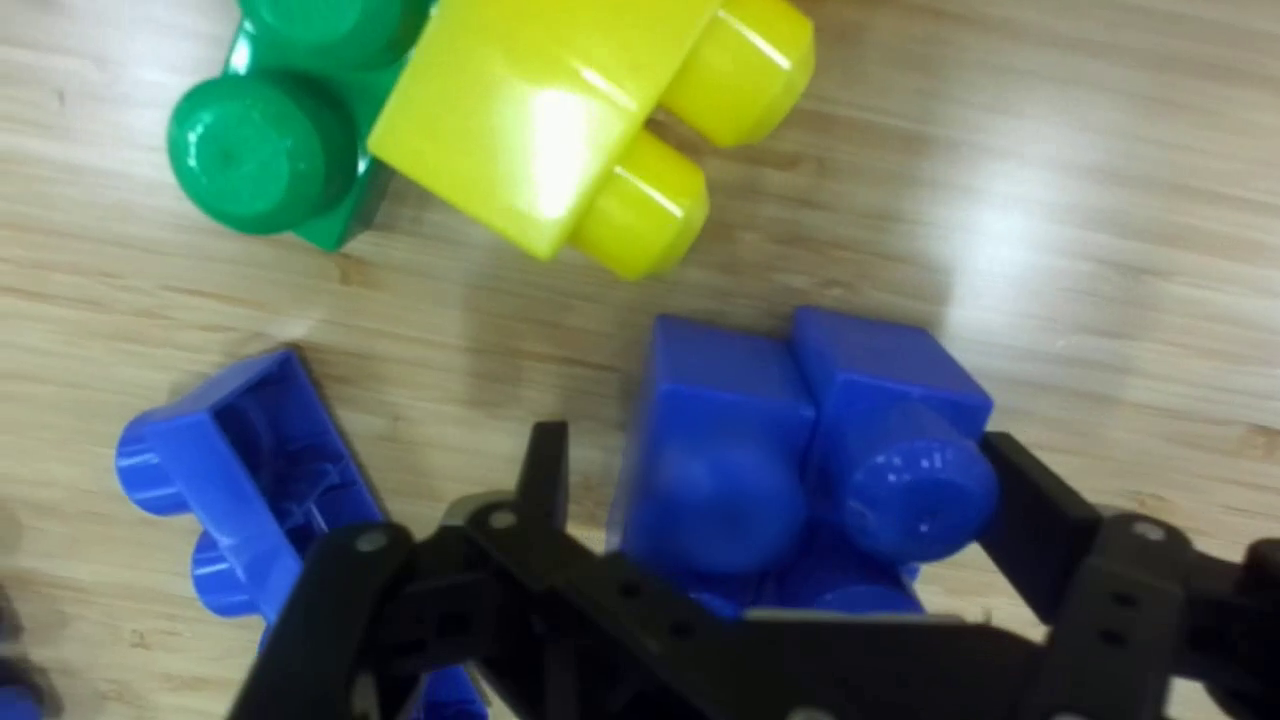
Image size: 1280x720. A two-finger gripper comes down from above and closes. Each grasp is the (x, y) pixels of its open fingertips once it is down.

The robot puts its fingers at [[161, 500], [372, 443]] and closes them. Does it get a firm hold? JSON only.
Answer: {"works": true}

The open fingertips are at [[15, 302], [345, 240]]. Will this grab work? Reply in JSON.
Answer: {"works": false, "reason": "misses"}

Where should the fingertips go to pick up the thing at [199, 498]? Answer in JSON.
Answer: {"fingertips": [[191, 335], [333, 587]]}

